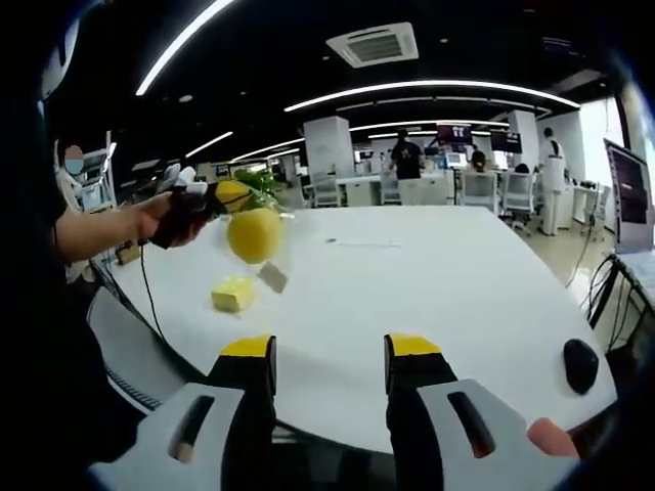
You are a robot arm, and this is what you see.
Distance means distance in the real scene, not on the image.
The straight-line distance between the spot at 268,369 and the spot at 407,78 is 447.0 centimetres.
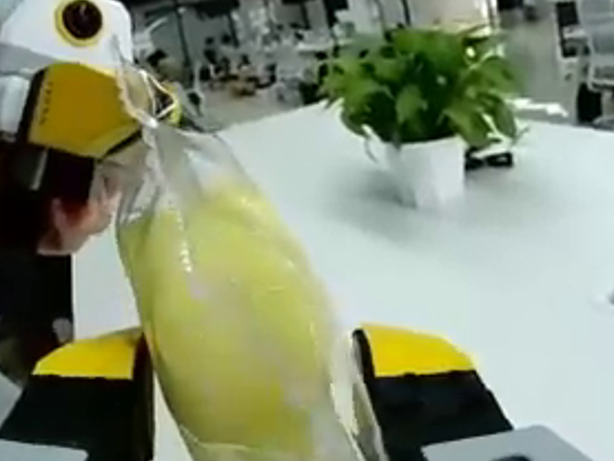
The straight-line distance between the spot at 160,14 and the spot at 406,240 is 545.0 centimetres.
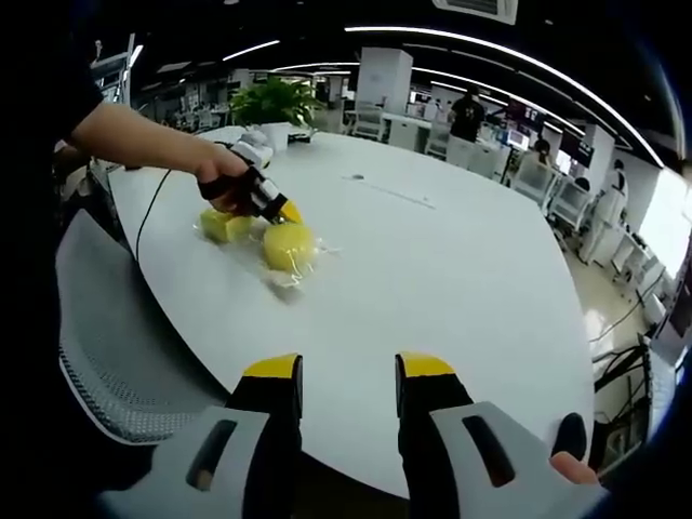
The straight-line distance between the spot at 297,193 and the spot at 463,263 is 40.8 centimetres.
